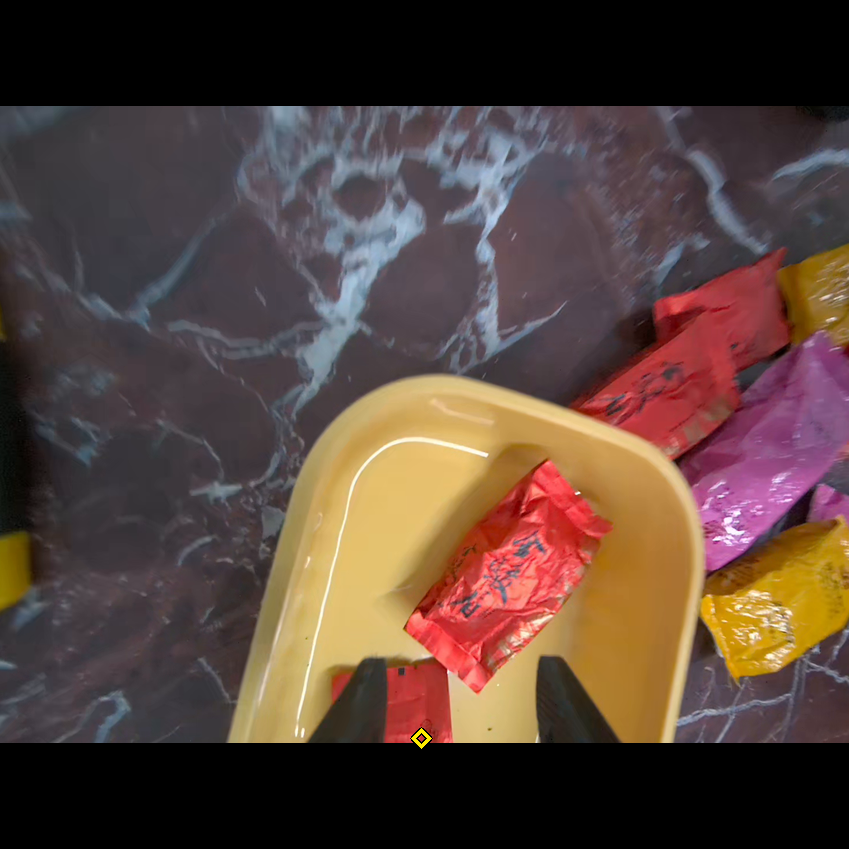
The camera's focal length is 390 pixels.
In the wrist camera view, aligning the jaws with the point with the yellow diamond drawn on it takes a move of 0.02 m left and 0.10 m down.
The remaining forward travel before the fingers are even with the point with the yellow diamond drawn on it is 0.04 m.
